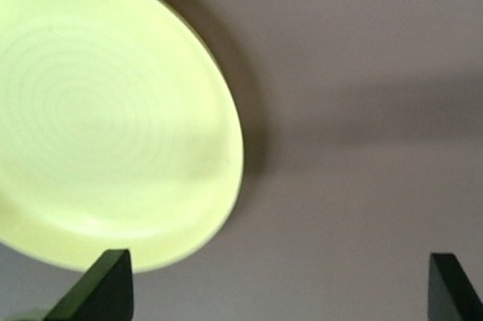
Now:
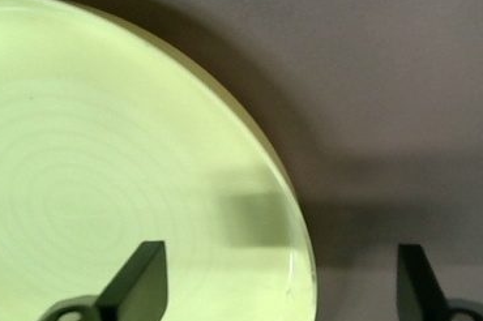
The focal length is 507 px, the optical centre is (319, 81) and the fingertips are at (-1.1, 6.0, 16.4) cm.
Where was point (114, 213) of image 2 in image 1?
[107, 112]
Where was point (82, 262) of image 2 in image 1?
[82, 151]
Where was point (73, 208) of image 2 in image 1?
[77, 109]
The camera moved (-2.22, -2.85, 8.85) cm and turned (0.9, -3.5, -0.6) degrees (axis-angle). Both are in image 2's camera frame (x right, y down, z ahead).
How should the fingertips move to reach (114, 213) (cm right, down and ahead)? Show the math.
In image 1: (107, 112)
Lens distortion: small
Without the rotation = (107, 112) rotated by (-0.9, 3.5, 0.6) degrees = (142, 117)
Parallax in y = 117 - 213 = -96 px
Pixels from centre = 117 - 81 = 36 px
Depth = (focal length × move down - pixels from centre × move ahead) / parallax = (507 × (-2.85) - 36 × 8.85) / (-96) = (-1444.95 - 318.6) / (-96) = -1763.55 / (-96) = 18.4 cm
Right of the camera = (x - centre x) × depth / focal length = (114 - 319) × 18.4 / 507 = -7.4 cm
Down from the camera = (y - centre y) × depth / focal length = (213 - 81) × 18.4 / 507 = 4.8 cm
Offset = (right, down, depth) - fingertips = (-7.4, 4.8, 18.4) - (-1.1, 6.0, 16.4) = (-6.3, -1.2, 2.0) cm
Between the fingers? no
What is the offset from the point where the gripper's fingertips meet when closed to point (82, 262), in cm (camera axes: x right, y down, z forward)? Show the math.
In image 1: (82, 151)
Lens distortion: small
Without the rotation = (82, 151) rotated by (-0.9, 3.5, 0.6) degrees = (118, 155)
Parallax in y = 155 - 262 = -107 px
Pixels from centre = 155 - 81 = 74 px
Depth = (focal length × move down - pixels from centre × move ahead) / parallax = (507 × (-2.85) - 74 × 8.85) / (-107) = (-1444.95 - 654.9) / (-107) = -2099.85 / (-107) = 19.6 cm
Right of the camera = (x - centre x) × depth / focal length = (82 - 319) × 19.6 / 507 = -9.2 cm
Down from the camera = (y - centre y) × depth / focal length = (262 - 81) × 19.6 / 507 = 7.0 cm
Offset = (right, down, depth) - fingertips = (-9.2, 7.0, 19.6) - (-1.1, 6.0, 16.4) = (-8.1, 1.0, 3.2) cm
Between the fingers? no
